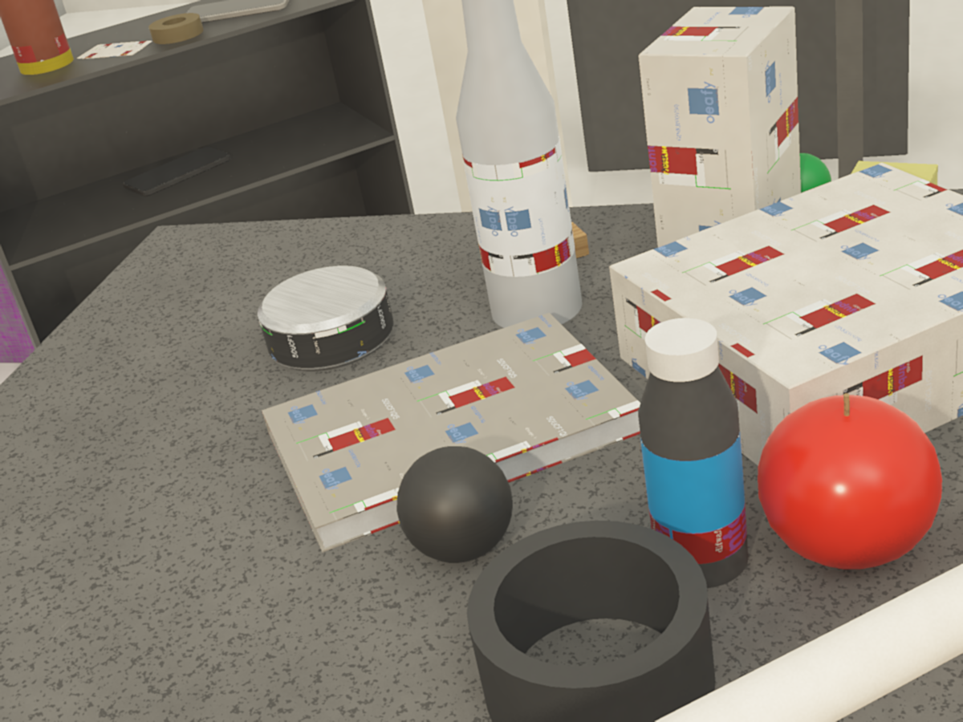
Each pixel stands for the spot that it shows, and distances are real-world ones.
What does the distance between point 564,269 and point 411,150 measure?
2163mm

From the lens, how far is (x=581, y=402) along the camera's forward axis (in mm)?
687

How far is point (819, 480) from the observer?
0.528m

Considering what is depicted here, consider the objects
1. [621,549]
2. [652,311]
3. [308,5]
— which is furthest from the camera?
[308,5]

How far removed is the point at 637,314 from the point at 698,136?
12.6 cm

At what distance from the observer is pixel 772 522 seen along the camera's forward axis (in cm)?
55.7

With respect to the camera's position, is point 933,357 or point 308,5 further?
point 308,5

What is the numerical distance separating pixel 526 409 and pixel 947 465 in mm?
220

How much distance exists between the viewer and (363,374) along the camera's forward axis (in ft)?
2.570

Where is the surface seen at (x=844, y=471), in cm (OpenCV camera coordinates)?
(15.3, 4.6, 52.4)

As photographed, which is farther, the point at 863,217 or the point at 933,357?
the point at 863,217

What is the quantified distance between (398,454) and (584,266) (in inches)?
9.73

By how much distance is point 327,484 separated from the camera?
0.660 metres

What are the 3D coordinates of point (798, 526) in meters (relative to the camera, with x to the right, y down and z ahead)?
(0.137, 0.072, 0.539)

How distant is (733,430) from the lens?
1.756ft

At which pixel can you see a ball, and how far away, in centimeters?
(454, 504), 57.9 centimeters

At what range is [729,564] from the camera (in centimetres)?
56.5

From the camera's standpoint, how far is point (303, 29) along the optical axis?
1.882 meters
